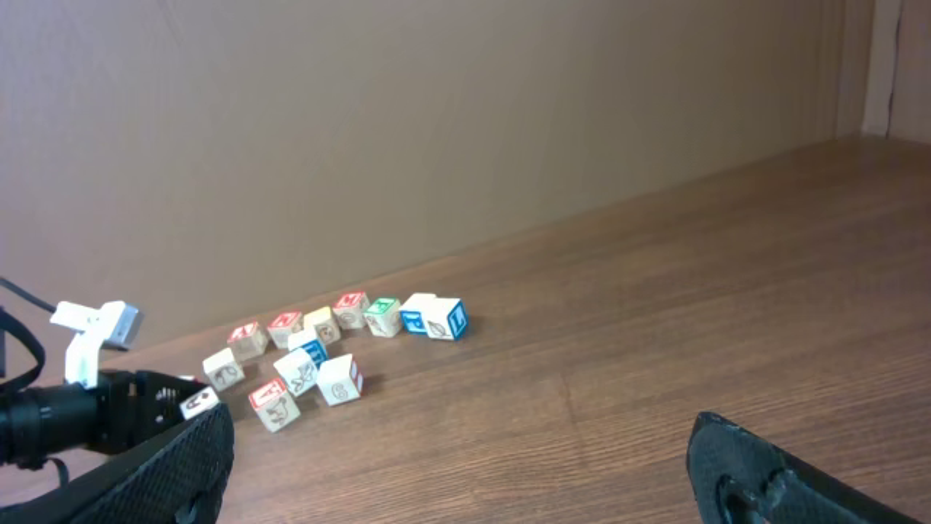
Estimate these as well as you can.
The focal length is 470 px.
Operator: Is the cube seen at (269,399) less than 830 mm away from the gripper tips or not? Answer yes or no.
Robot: yes
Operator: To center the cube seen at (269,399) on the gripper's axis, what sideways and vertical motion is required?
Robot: 167 mm left and 207 mm down
